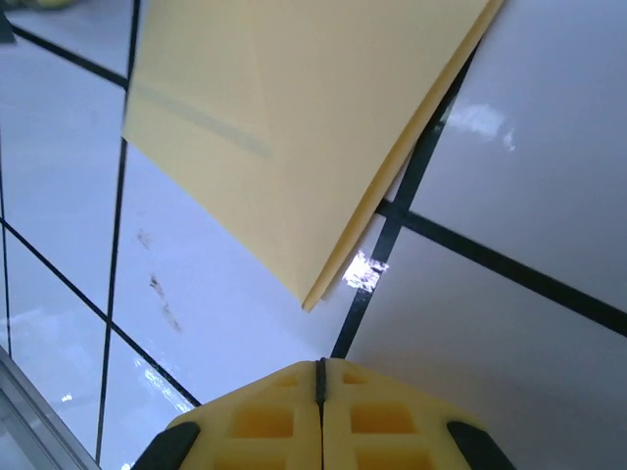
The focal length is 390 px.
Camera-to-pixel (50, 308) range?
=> approx. 19.9 cm
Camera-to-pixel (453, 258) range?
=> approx. 8.1 cm
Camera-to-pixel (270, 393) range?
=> approx. 7.3 cm
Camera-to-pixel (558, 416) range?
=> approx. 7.7 cm
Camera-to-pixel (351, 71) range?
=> approx. 8.5 cm
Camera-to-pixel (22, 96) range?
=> approx. 16.7 cm
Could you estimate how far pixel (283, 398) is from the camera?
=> approx. 7.1 cm
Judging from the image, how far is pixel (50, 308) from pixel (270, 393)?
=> approx. 18.0 cm
